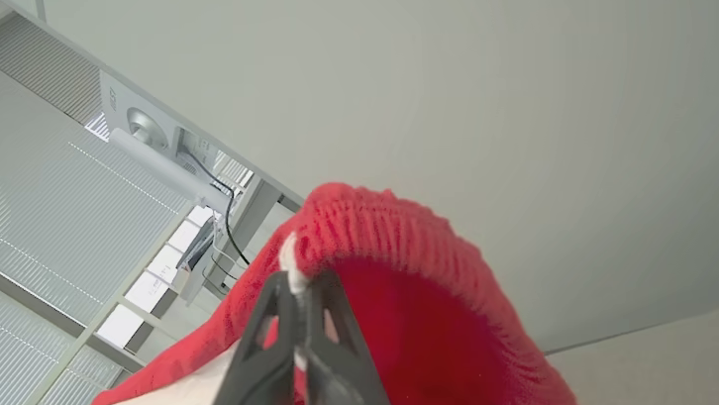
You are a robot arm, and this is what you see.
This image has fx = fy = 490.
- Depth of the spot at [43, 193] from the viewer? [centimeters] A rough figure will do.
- 175 centimeters.
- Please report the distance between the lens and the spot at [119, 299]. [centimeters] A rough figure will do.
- It's roughly 170 centimeters from the lens.
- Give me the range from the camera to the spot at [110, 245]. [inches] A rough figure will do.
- Estimated at 70 inches.
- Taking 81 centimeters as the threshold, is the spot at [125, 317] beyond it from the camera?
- yes
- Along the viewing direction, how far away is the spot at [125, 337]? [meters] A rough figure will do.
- The camera is 1.69 meters from the spot at [125, 337].
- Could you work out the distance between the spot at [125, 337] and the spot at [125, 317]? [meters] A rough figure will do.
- Close to 0.07 meters.
